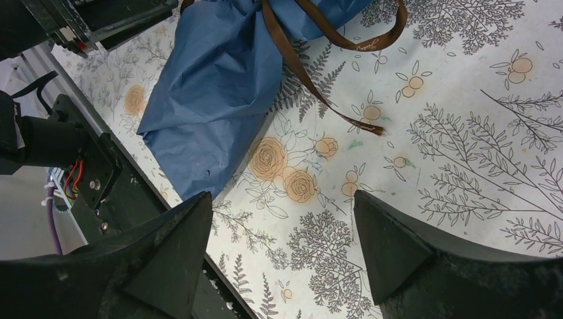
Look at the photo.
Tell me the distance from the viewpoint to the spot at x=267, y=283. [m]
Approx. 0.25 m
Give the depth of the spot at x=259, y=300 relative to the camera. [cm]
Approx. 25 cm
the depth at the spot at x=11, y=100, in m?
Approx. 0.32 m
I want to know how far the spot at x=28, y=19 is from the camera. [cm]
Approx. 22 cm
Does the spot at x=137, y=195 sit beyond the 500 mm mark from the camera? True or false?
False
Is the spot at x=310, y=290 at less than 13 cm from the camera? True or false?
False
